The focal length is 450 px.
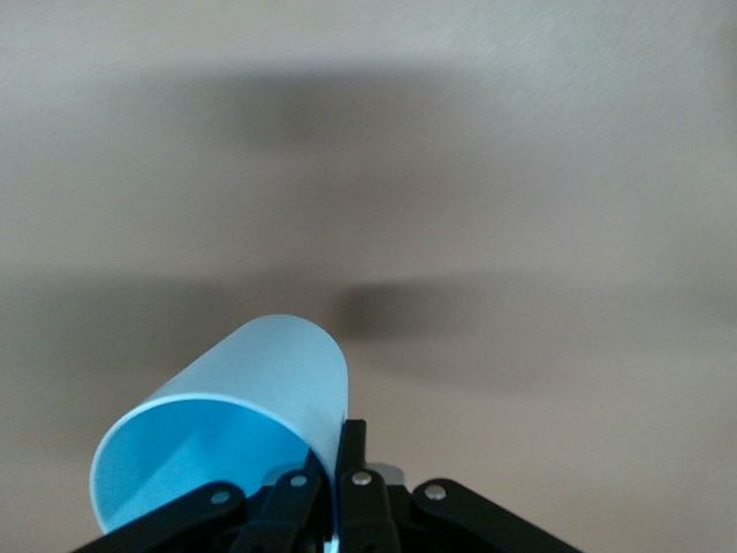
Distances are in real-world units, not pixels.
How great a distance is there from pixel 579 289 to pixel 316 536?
177 millimetres

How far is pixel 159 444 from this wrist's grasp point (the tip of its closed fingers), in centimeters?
6.8

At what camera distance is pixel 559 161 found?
203mm

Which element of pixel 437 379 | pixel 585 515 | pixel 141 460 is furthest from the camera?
pixel 585 515

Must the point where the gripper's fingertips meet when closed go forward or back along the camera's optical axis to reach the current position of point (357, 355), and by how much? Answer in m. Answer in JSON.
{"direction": "forward", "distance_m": 0.094}

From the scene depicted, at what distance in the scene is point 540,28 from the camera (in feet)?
0.59

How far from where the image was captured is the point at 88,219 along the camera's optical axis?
0.779 feet

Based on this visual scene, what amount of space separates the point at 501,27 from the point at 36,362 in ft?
1.08

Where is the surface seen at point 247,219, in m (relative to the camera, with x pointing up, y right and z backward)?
(0.030, -0.064, -0.229)

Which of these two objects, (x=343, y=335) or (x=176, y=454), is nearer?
(x=176, y=454)

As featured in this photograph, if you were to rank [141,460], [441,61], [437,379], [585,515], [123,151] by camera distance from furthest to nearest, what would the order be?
[585,515], [437,379], [123,151], [441,61], [141,460]

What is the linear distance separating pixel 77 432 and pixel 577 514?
1.137 feet

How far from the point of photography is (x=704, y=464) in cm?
26.8

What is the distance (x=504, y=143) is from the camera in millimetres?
202

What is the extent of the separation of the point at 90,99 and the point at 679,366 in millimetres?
333

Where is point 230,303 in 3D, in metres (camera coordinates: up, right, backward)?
(-0.014, -0.079, -0.251)

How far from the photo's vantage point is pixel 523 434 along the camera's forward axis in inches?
10.68

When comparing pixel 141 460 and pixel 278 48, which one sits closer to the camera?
pixel 141 460

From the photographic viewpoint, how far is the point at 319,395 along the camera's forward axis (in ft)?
0.48

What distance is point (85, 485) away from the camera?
33.0 centimetres

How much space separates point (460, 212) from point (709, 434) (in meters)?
0.20

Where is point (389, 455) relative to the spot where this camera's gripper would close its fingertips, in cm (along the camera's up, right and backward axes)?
(-5.5, 2.3, -12.5)

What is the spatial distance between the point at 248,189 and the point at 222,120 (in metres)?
0.03

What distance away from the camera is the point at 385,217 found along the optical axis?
0.728 ft

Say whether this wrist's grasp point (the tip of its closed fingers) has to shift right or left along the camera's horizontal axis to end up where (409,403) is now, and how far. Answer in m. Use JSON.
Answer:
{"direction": "right", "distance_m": 0.034}

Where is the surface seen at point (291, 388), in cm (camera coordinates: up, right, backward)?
(-3.4, -2.5, -13.8)

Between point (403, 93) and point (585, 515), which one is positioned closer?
point (403, 93)
